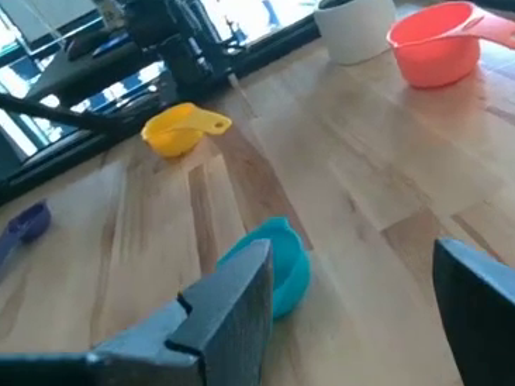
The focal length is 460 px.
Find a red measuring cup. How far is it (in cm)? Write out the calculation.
Pixel: (439, 65)
Opposite edges: (398, 65), (497, 16)
Apparent size = sqrt((497 - 398)^2 + (65 - 16)^2) = 110 px
Physical size: about 9.7 cm
Distance = focal length * physical size / apparent size = 460 * 9.7 / 110 = 40.6 cm
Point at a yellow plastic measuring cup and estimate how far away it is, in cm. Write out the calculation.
Pixel: (173, 130)
Opposite edges: (149, 145), (211, 112)
Apparent size = sqrt((211 - 149)^2 + (145 - 112)^2) = 70 px
Physical size: about 8.8 cm
Distance = focal length * physical size / apparent size = 460 * 8.8 / 70 = 57.8 cm
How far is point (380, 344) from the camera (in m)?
0.245
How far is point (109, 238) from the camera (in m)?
0.467
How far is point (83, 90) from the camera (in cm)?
103.9
